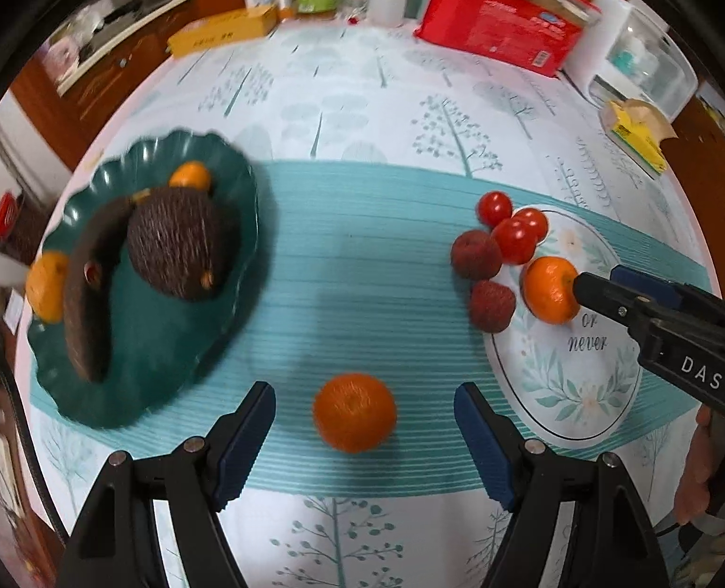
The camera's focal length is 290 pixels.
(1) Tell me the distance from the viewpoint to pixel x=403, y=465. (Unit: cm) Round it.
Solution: 14 cm
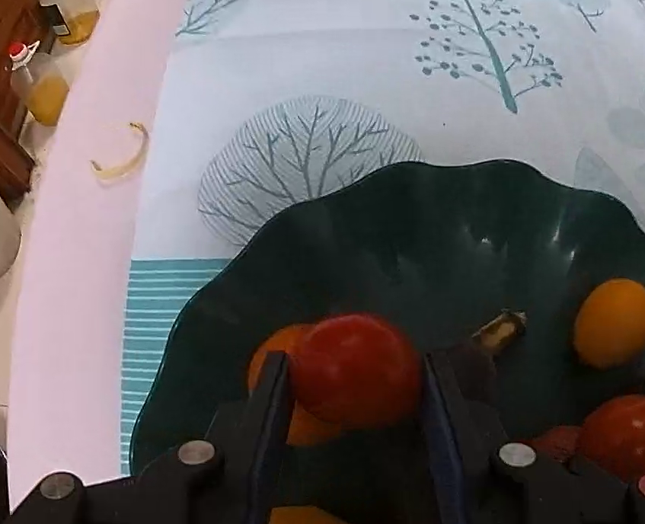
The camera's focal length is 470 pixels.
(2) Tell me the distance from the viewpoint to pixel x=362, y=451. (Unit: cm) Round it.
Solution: 13 cm
